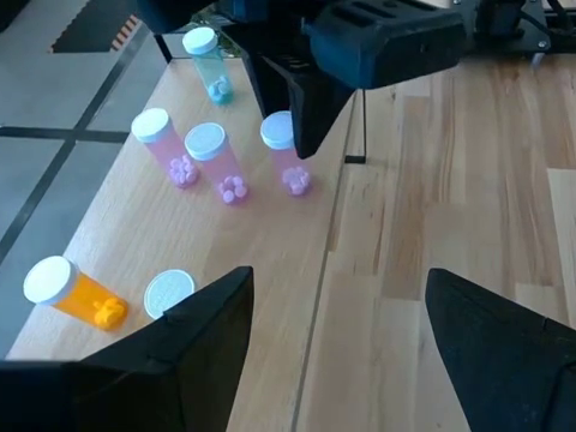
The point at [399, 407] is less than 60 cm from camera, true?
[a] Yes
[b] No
[a]
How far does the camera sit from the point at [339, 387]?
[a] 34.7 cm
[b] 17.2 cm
[a]
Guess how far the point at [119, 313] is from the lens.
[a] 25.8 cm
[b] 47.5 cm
[a]
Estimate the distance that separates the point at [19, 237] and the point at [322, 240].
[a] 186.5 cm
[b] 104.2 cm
[a]
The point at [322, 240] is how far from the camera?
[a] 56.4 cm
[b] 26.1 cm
[b]
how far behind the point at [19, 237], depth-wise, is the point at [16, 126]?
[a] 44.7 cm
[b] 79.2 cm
[a]
